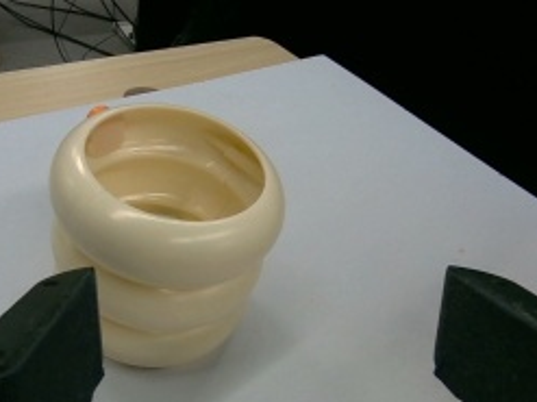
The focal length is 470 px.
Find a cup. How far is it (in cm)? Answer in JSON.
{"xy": [166, 229], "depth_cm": 17.9}
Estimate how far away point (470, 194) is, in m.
0.444
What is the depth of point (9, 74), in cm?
43.4
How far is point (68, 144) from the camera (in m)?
0.195
